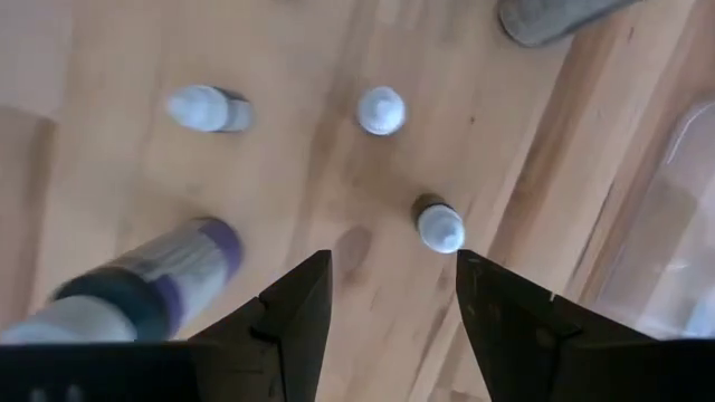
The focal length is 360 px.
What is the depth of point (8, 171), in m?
0.177
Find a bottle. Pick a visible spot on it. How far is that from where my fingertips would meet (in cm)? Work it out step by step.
Where the fingertips would meet: at (398, 262), depth ≈ 10.9 cm
Bottle: at (205, 107), depth ≈ 13.0 cm
Forward = object depth - fingertip depth = 13.0 - 10.9 = 2.1 cm
Right of the fingertips ≈ -6.8 cm
Down from the fingertips ≈ -5.2 cm
Distance = sqrt(forward^2 + right^2 + down^2) = sqrt(2.1^2 + (-6.8)^2 + (-5.2)^2) = 8.8 cm
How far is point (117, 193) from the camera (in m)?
0.179
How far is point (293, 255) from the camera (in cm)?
18.3
